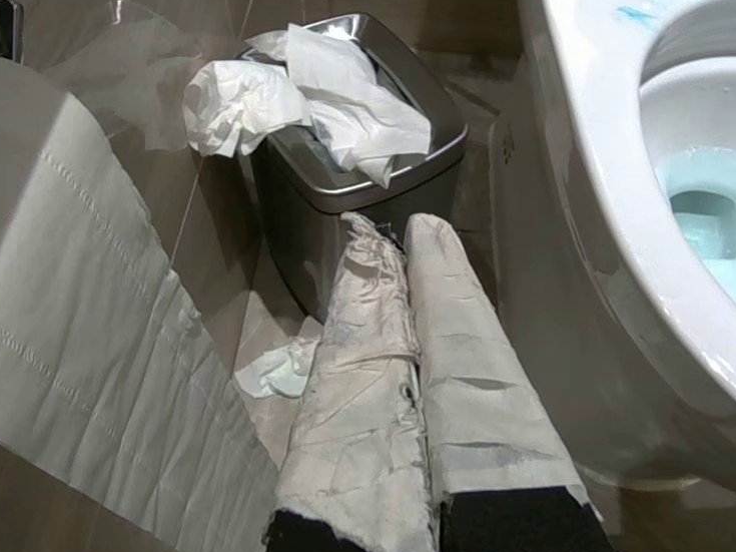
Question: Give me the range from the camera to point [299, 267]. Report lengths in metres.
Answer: The depth is 0.713 m.

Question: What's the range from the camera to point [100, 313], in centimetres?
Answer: That's 22.7 cm.

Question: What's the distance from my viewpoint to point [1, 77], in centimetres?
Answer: Around 18.9 cm.

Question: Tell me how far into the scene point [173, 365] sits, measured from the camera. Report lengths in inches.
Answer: Somewhere near 11.7 in.

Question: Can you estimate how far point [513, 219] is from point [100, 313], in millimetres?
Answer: Straight line: 659 mm.

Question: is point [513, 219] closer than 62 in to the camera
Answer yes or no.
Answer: Yes

